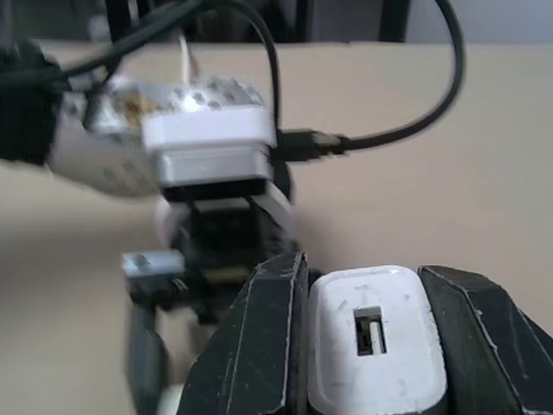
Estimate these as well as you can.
- proximity winner point x=279, y=223 vs the white charger at x=374, y=341: white charger at x=374, y=341
- point x=269, y=223 z distance from camera (inches): 10.2
- farther object (point x=112, y=186 | point x=155, y=267): point x=112, y=186
- lens-to-point x=465, y=254 distance (inches): 13.3
- which nearer point x=230, y=206 vs point x=90, y=104: point x=230, y=206
- estimated 3D distance, point x=279, y=223 to the white charger at x=374, y=341 (inches): 7.2
